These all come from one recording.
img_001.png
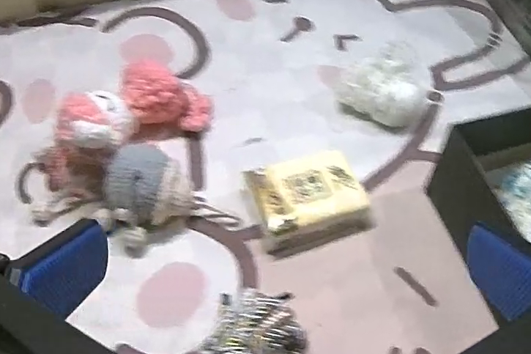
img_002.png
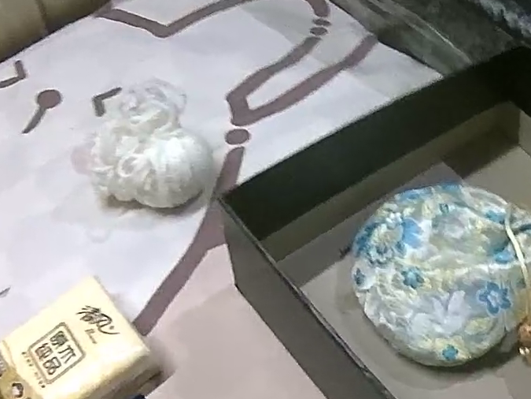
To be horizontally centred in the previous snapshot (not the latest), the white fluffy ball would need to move left.
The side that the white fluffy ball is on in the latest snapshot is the left.
